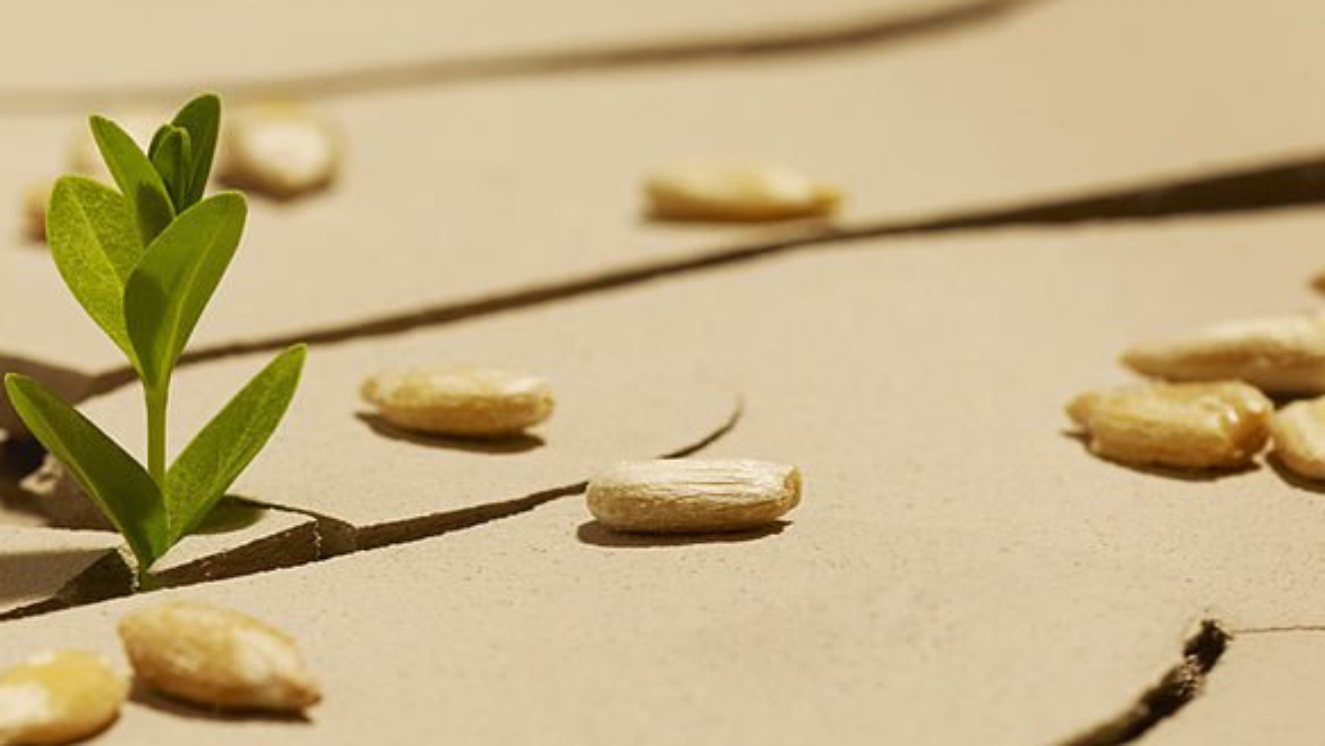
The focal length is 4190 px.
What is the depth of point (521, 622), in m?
0.18
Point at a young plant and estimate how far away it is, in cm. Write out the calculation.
Position in the image: (153, 324)
Opposite edges: (148, 572), (157, 133)
Size in pixels = sqrt((157 - 148)**2 + (572 - 133)**2) = 439 px
Physical size ~ 2.0 cm
Depth = focal length * physical size / size in pixels = 4190 * 2.0 / 439 = 19.1 cm
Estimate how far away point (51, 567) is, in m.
0.20
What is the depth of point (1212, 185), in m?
0.24
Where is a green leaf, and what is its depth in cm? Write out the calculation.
Position in the image: (96, 467)
Opposite edges: (12, 374), (167, 546)
Size in pixels = sqrt((167 - 12)**2 + (546 - 374)**2) = 232 px
Physical size ~ 1.1 cm
Depth = focal length * physical size / size in pixels = 4190 * 1.1 / 232 = 19.9 cm
